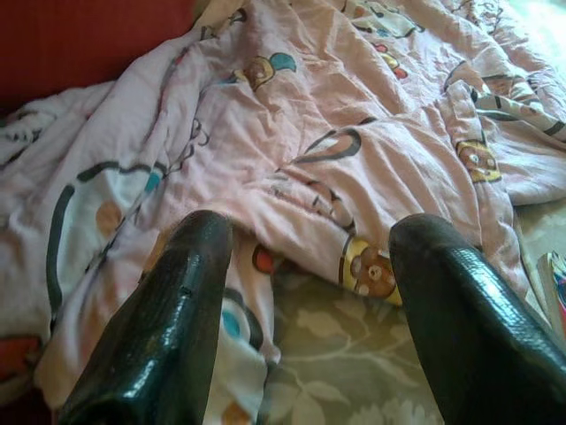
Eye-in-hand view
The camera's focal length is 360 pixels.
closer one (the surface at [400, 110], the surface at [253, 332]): the surface at [253, 332]
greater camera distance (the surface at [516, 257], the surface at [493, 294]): the surface at [516, 257]
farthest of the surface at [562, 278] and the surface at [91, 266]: the surface at [562, 278]
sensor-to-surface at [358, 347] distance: 32.7 centimetres
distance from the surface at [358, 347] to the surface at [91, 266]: 25.7 centimetres
